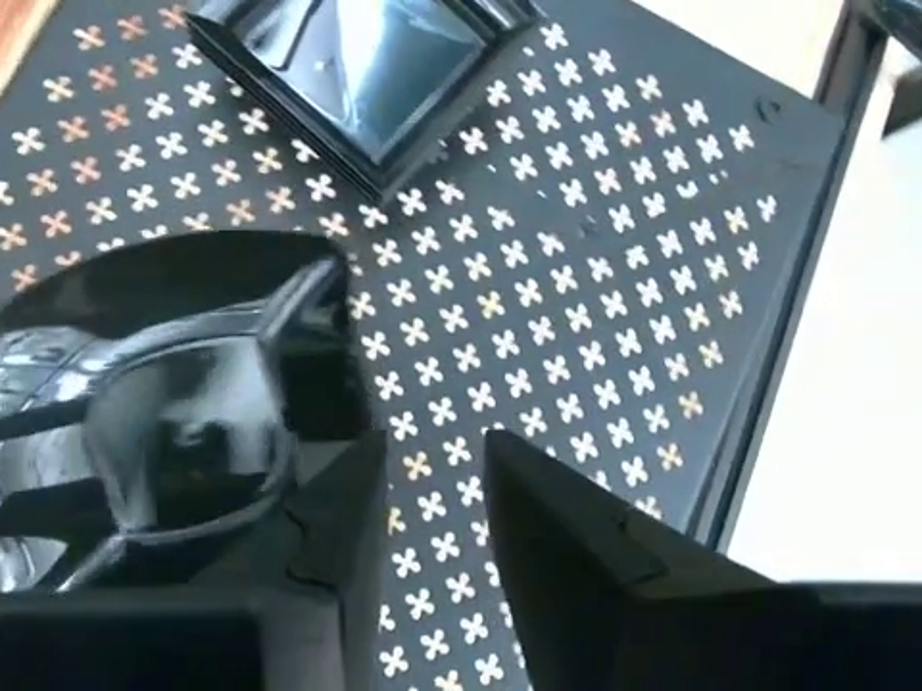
> What is the remaining forward travel for the fingers to reach the glossy black square mini plate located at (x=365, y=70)? Measure in mm. Format: JSON
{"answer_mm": 67}
> What two moves in the plane normal to the approach direction would put the TCP in line with the glossy black square mini plate? Measure in mm. Format: JSON Count right and down as positive.
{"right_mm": -15, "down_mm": -65}
